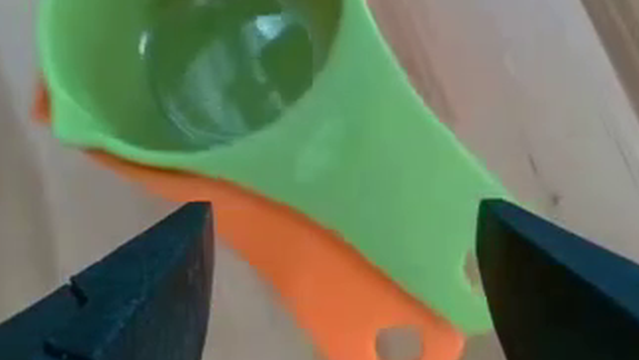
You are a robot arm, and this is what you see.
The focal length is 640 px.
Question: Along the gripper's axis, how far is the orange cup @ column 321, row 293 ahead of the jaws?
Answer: about 23 mm

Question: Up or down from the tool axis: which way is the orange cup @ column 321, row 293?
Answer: down

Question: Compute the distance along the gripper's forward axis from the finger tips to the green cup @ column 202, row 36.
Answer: about 105 mm

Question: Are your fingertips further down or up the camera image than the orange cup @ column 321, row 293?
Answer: up

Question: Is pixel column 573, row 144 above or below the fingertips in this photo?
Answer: above

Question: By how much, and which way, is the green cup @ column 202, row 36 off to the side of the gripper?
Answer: 39 mm to the left

